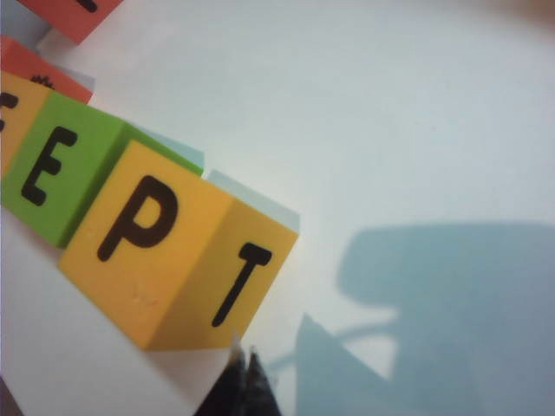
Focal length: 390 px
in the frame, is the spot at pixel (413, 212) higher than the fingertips yes
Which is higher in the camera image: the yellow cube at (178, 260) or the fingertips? the yellow cube at (178, 260)
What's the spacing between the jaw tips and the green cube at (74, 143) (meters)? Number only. 0.106
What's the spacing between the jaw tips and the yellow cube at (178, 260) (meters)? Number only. 0.035
